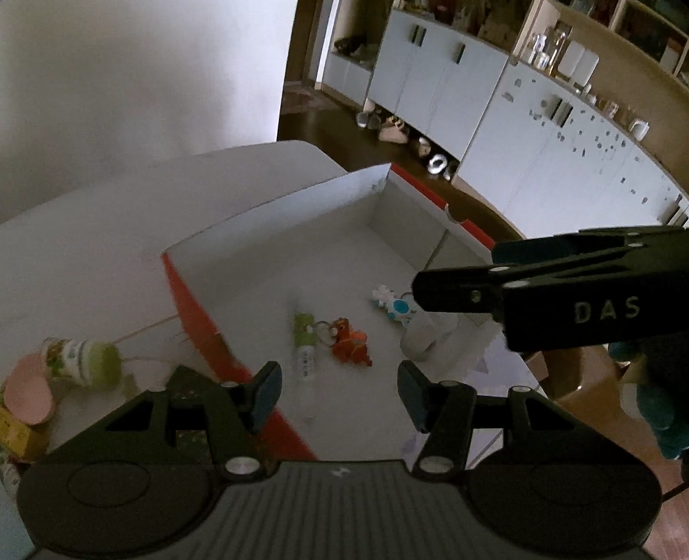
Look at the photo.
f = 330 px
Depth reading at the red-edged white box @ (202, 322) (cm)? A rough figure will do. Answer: 21 centimeters, roughly.
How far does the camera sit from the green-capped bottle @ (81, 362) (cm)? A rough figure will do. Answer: It's 22 centimeters away.
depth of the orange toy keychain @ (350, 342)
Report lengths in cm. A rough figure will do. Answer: It's about 32 centimeters away.
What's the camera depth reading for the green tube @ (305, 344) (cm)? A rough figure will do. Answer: 31 centimeters from the camera.
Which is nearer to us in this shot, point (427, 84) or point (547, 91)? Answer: Point (547, 91), by the look of it.
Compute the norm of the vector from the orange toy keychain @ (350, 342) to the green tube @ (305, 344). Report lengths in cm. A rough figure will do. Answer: Around 4 centimeters, point to point.
